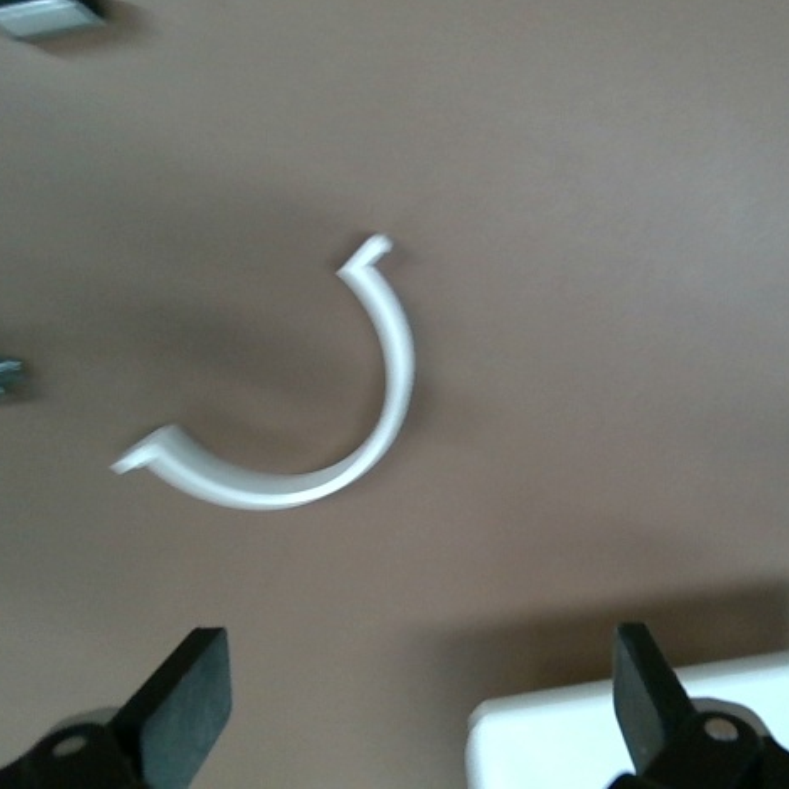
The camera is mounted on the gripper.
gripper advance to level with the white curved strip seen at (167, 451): 211 millimetres
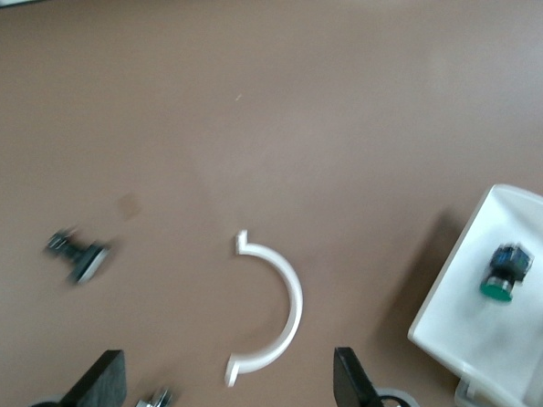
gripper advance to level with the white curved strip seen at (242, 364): 291 millimetres
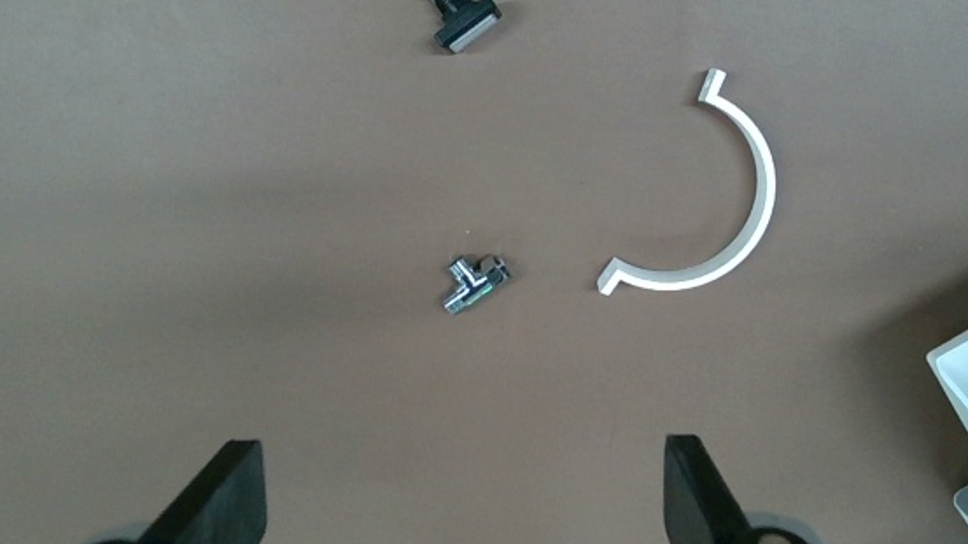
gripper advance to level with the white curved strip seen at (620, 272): 379 millimetres
